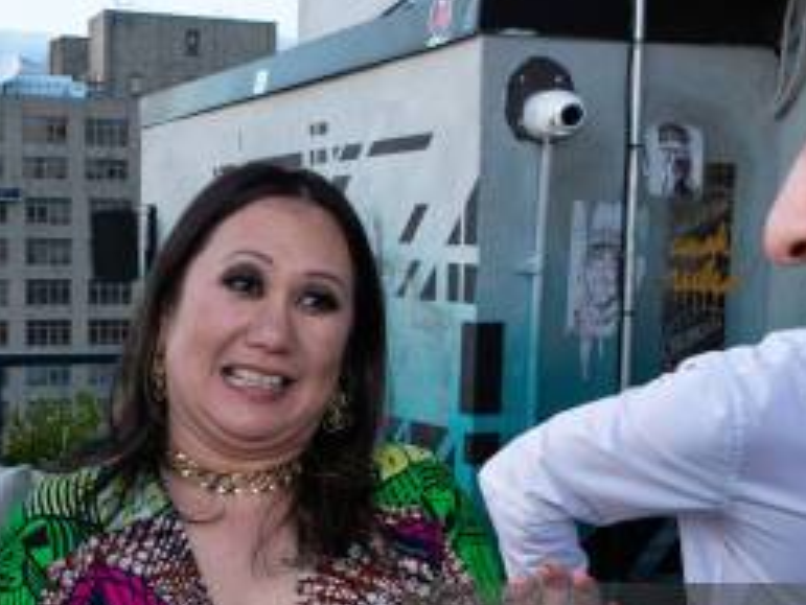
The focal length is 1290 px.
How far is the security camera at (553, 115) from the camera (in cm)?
459.4
